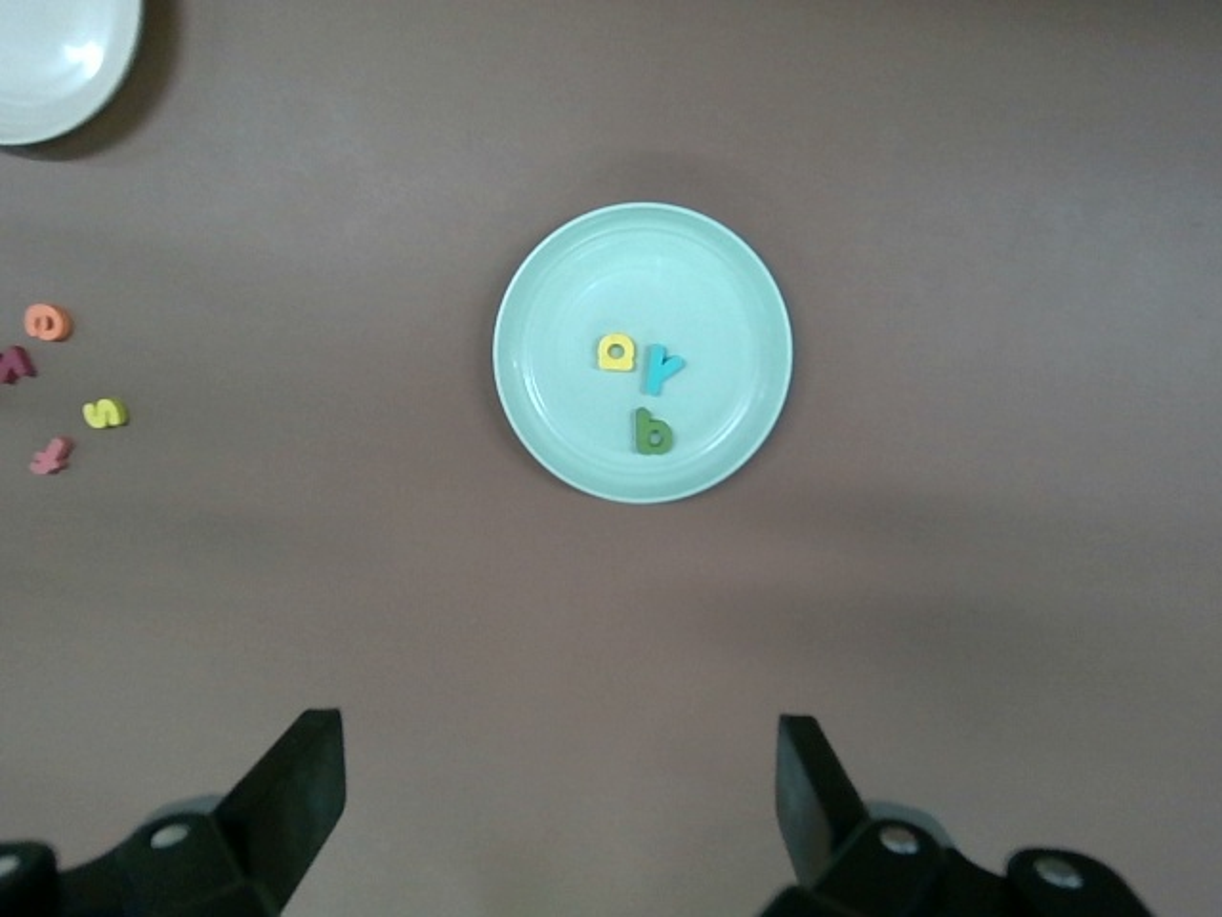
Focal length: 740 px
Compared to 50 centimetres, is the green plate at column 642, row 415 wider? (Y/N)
N
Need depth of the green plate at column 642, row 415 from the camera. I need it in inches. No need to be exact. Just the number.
20
